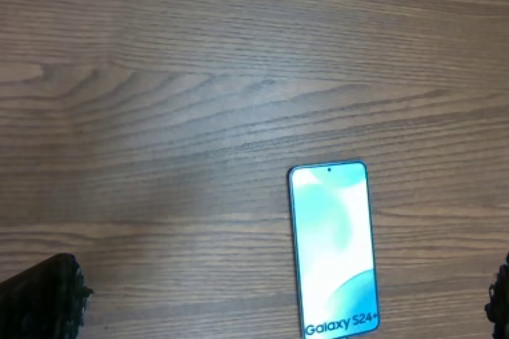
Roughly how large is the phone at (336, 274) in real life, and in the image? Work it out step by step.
Real span ≈ 15.6 cm
Opposite edges: (327, 164), (341, 336)
Span in the image = √((341 - 327)² + (336 - 164)²) = 173 px
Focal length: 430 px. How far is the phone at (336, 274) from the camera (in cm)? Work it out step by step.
Depth = focal length × real span / span in the image = 430 × 15.6 / 173 = 38.8 cm
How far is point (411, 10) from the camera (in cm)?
44.4
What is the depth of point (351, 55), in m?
0.420
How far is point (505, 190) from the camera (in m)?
0.468
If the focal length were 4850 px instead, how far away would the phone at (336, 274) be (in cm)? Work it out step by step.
Depth = focal length × real span / span in the image = 4850 × 15.6 / 173 = 437.3 cm
